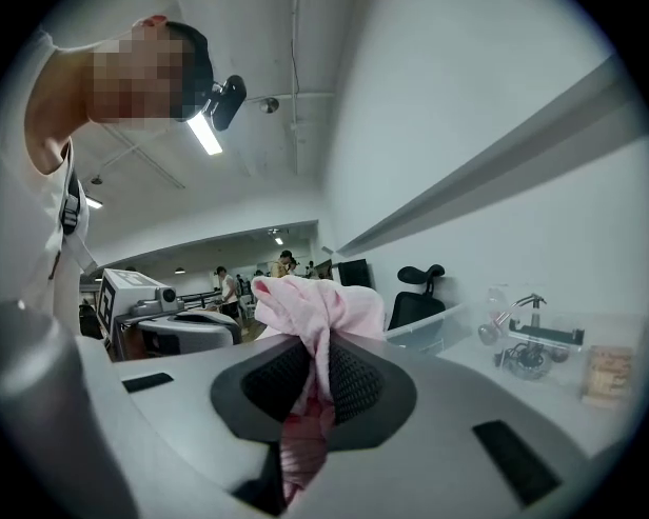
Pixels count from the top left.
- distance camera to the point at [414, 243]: 103 cm
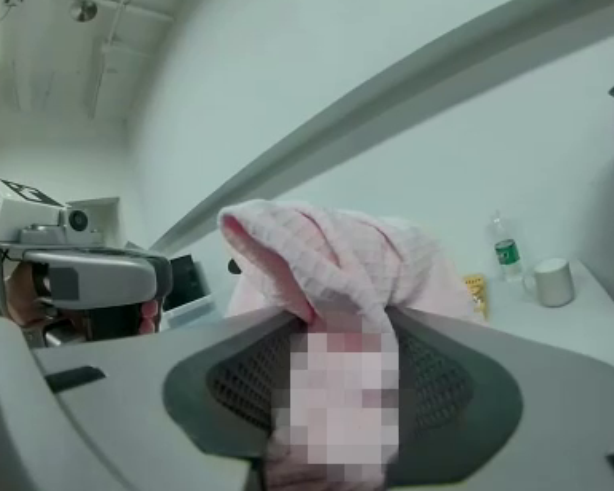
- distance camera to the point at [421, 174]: 72 cm
